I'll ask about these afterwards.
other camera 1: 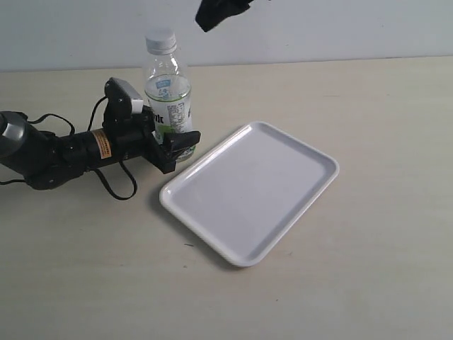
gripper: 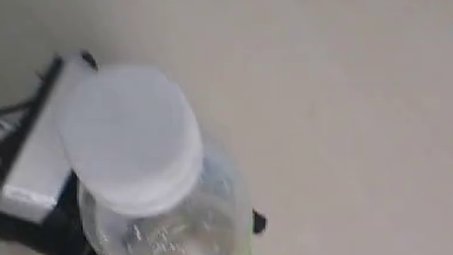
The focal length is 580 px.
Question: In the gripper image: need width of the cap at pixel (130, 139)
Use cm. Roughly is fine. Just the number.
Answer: 4

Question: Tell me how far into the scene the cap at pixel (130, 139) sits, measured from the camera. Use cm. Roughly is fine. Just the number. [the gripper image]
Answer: 16

